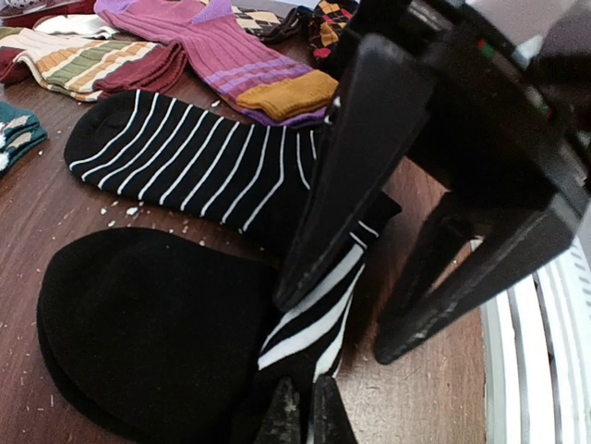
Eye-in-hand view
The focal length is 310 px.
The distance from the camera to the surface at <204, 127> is 17.2 cm.
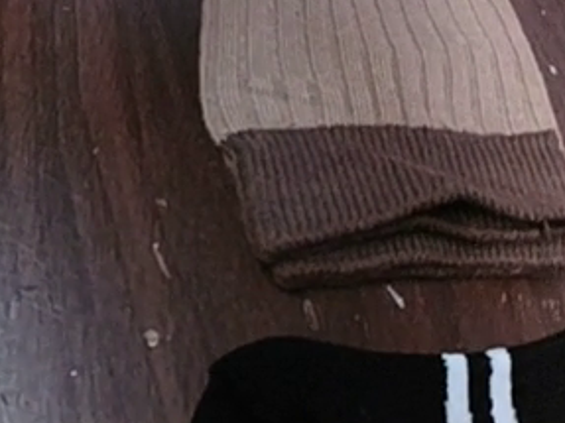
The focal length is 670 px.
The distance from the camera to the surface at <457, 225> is 12.6 cm.
